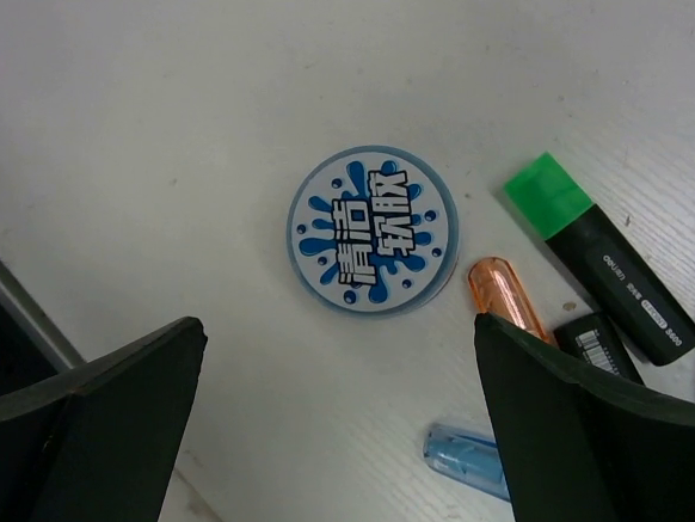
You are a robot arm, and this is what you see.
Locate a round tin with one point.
<373, 231>
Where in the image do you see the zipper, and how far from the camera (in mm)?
no zipper visible
